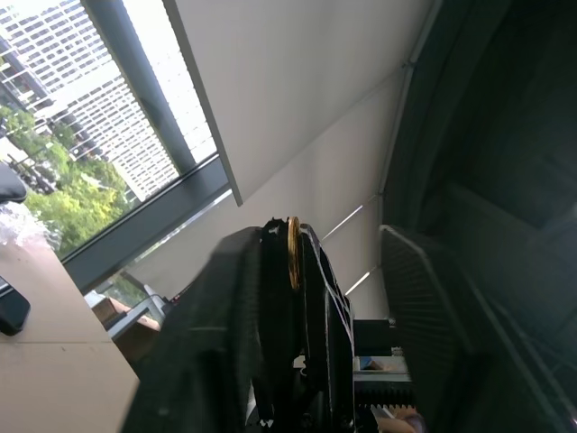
Operator: What's the distance to the spot at pixel [238, 266] from the camera position, in cm? Number only.
Robot: 8.1
Operator: Which is farther away in this picture, the spot at pixel [166, 406] or the spot at pixel [289, 259]?
Robot: spot at pixel [289, 259]
Operator: Tell which is farther away: the spot at pixel [323, 336] or the spot at pixel [447, 274].
Robot: spot at pixel [323, 336]
Operator: what depth is the spot at pixel [343, 360] at
Answer in cm. Number only.
Robot: 10.8
Operator: Give me the range from the camera to the spot at pixel [391, 244]. Answer in cm. Number only.
Robot: 9.4
